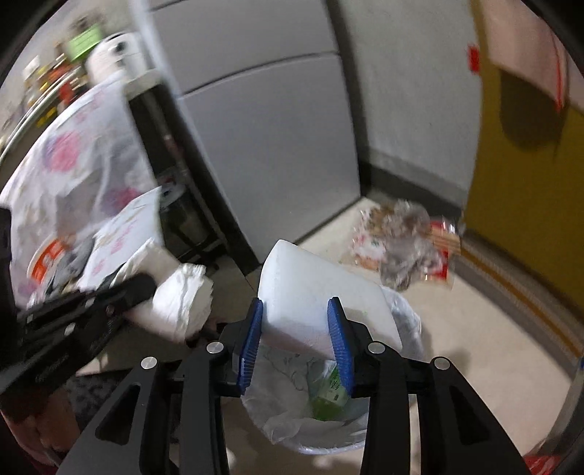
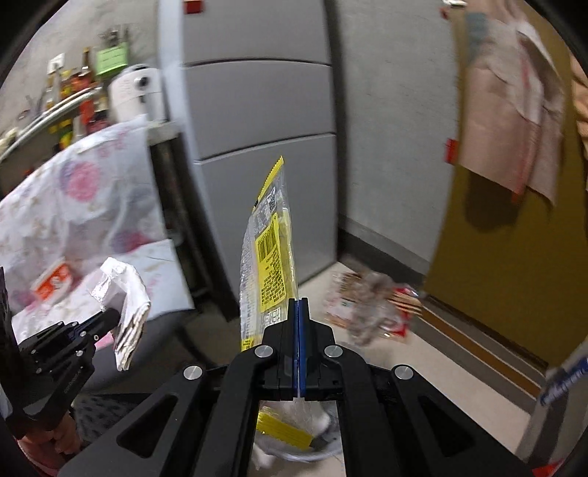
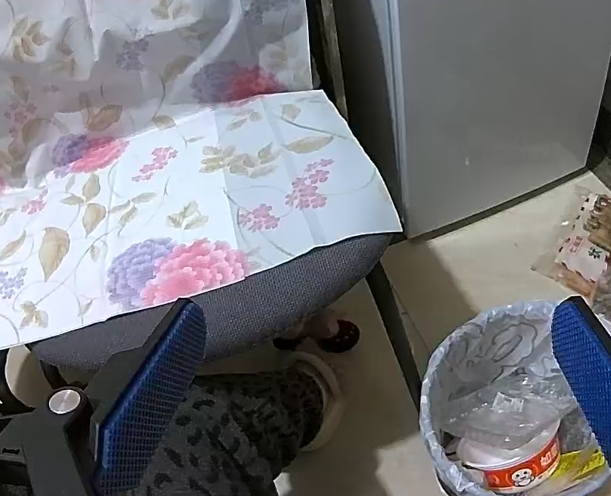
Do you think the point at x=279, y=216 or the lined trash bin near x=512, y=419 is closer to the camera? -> The point at x=279, y=216.
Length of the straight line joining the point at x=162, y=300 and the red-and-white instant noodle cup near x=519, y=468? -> 44.8 centimeters.
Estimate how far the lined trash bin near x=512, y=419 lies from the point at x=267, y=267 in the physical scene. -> 37.8 centimeters.
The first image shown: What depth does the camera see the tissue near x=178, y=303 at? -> 11.6 centimeters.
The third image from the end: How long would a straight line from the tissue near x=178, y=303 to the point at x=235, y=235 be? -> 64.3 centimeters.
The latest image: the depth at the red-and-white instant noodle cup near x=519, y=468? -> 48.5 centimeters.
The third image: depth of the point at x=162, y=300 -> 41.2 centimeters.
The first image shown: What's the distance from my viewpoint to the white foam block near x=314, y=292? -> 13.0 centimeters.
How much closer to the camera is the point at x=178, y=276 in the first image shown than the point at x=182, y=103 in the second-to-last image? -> 31.2 centimeters.
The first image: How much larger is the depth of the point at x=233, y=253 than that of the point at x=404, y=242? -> 23.9 centimeters.
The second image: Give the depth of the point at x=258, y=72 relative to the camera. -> 47.4 centimeters.
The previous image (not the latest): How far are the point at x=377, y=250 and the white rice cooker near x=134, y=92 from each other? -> 117.3 centimeters.
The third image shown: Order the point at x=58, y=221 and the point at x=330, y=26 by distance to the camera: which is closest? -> The point at x=58, y=221.
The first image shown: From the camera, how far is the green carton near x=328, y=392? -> 40.7 centimeters.
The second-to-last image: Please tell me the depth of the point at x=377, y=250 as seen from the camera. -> 94.0 centimeters.
